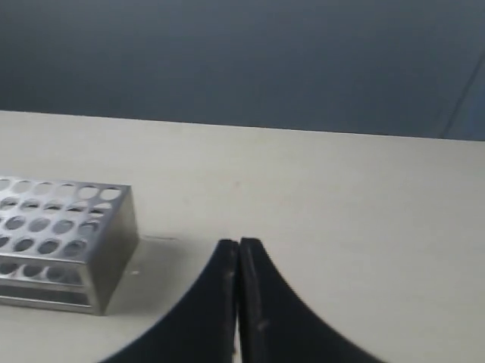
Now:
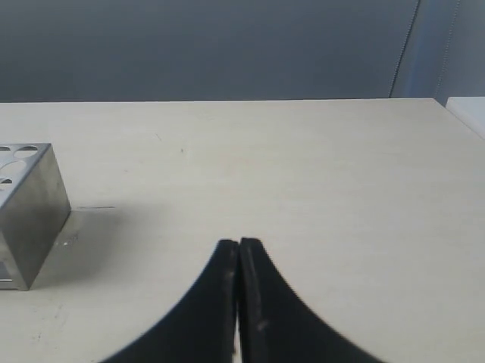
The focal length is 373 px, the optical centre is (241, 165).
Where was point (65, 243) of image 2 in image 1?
[133, 272]
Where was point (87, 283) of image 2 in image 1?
[150, 315]
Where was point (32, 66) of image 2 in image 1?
[106, 79]
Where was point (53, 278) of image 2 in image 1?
[122, 306]
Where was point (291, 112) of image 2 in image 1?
[343, 153]
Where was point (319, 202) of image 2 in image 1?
[362, 259]
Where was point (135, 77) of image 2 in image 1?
[196, 96]
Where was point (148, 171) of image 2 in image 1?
[206, 204]
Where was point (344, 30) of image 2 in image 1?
[405, 68]
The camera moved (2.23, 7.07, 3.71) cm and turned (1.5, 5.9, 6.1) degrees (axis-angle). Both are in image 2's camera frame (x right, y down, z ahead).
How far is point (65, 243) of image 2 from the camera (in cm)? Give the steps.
Same point in image 1: (133, 272)
Lens distortion: small
Without the rotation = (133, 272) rotated by (-1.5, -5.9, -6.1) degrees = (102, 300)
Shift in y = 300 - 243 = 57 px
Pixels from centre = 300 - 165 = 135 px
Depth = (focal length * move down - pixels from centre * move ahead) / shift = (373 * 7.07 - 135 * 3.71) / 57 = (2637.11 - 500.85) / 57 = 2136.26 / 57 = 37.5 cm
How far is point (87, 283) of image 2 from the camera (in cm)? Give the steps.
Same point in image 1: (150, 315)
Lens distortion: small
Without the rotation = (150, 315) rotated by (-1.5, -5.9, -6.1) degrees = (125, 342)
Shift in y = 342 - 283 = 59 px
Pixels from centre = 342 - 165 = 177 px
Depth = (focal length * move down - pixels from centre * move ahead) / shift = (373 * 7.07 - 177 * 3.71) / 59 = (2637.11 - 656.67) / 59 = 1980.44 / 59 = 33.6 cm
